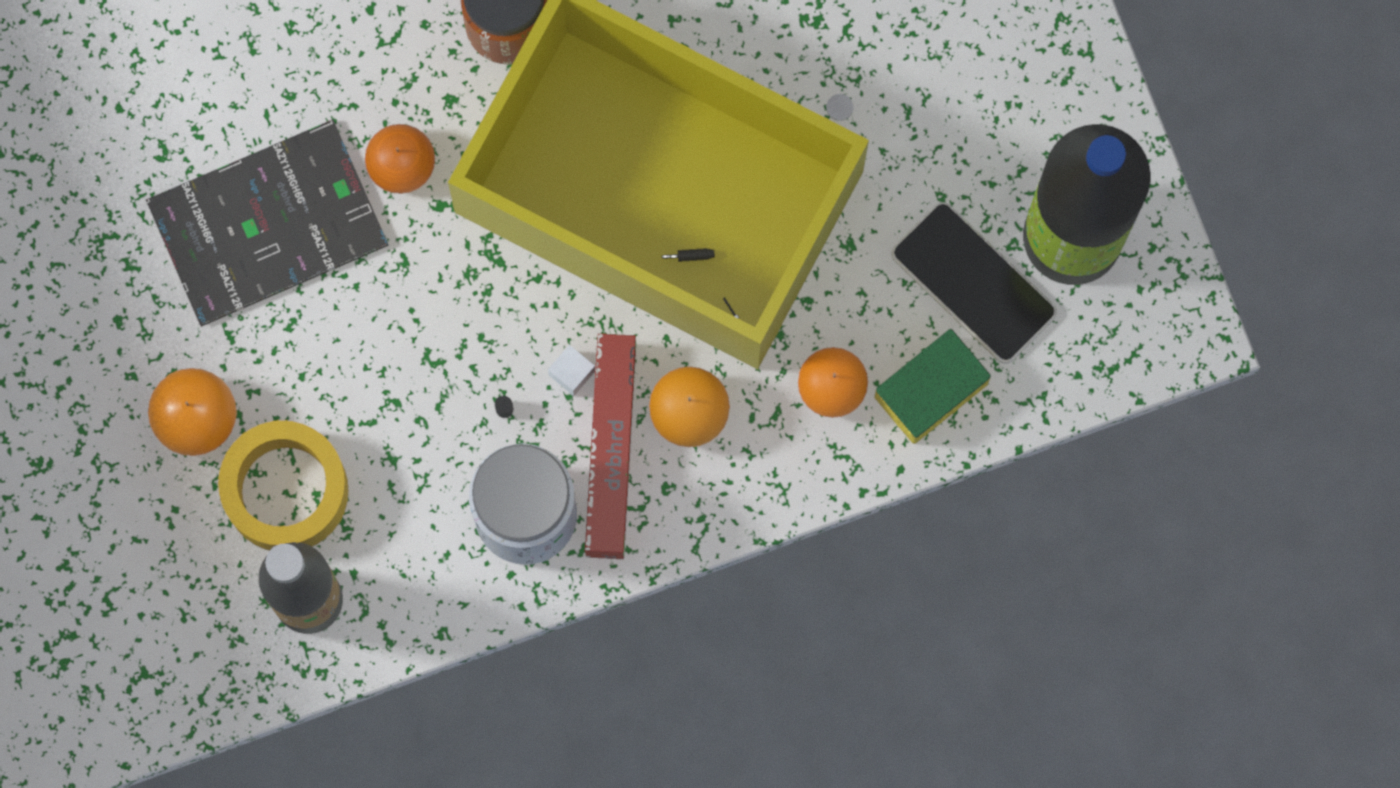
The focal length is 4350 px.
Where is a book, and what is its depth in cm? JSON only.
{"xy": [266, 222], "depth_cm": 380.0}
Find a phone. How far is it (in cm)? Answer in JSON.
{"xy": [974, 282], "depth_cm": 379.5}
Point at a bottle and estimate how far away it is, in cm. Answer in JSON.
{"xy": [1086, 203], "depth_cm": 355.4}
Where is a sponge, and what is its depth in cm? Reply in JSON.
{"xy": [932, 386], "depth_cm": 374.7}
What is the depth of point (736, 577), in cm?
464.2
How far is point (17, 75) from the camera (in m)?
3.834
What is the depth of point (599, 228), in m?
3.808
